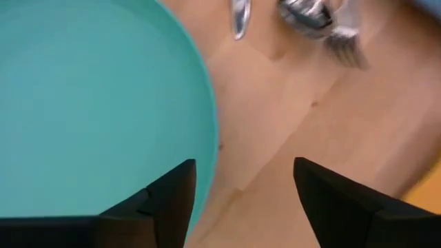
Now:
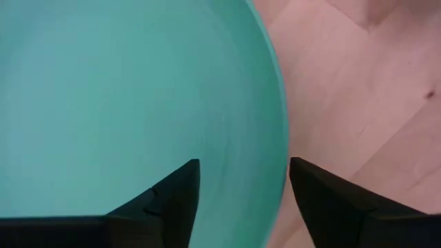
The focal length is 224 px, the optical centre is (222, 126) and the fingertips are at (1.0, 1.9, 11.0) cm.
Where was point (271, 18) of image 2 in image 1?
[208, 54]
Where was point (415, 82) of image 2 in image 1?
[305, 95]
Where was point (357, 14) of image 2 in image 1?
[268, 51]
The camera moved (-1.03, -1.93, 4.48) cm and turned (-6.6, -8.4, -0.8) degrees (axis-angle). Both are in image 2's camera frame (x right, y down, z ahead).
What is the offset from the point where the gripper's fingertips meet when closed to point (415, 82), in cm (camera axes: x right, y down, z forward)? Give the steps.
Match in image 1: (305, 95)
Lens distortion: small
Without the rotation = (305, 95) rotated by (6.6, 8.4, 0.8) degrees = (348, 66)
Disparity in x = 348 - 415 = -67 px
Pixels from centre = 348 - 222 = 126 px
Depth = (focal length * move right - pixels from centre * move ahead) / disparity = (224 * (-1.03) - 126 * 4.48) / (-67) = (-230.72 - 564.48) / (-67) = -795.2 / (-67) = 11.9 cm
Right of the camera ~ 10.4 cm
Down from the camera ~ -2.4 cm
Offset = (right, down, depth) - fingertips = (10.4, -2.4, 11.9) - (1.0, 1.9, 11.0) = (9.4, -4.3, 0.9) cm
Is that point where the fingertips would close? no
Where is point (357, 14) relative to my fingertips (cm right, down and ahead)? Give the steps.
Match in image 1: (268, 51)
Lens distortion: small
Without the rotation = (268, 51) rotated by (6.6, 8.4, 0.8) degrees = (308, 18)
Disparity in x = 308 - 357 = -49 px
Pixels from centre = 308 - 222 = 86 px
Depth = (focal length * move right - pixels from centre * move ahead) / disparity = (224 * (-1.03) - 86 * 4.48) / (-49) = (-230.72 - 385.28) / (-49) = -616 / (-49) = 12.6 cm
Right of the camera = (x - centre x) * depth / focal length = (357 - 222) * 12.6 / 224 = 7.6 cm
Down from the camera = (y - centre y) * depth / focal length = (14 - 126) * 12.6 / 224 = -6.3 cm
Offset = (right, down, depth) - fingertips = (7.6, -6.3, 12.6) - (1.0, 1.9, 11.0) = (6.6, -8.2, 1.6) cm
Is that point where the fingertips would close? no
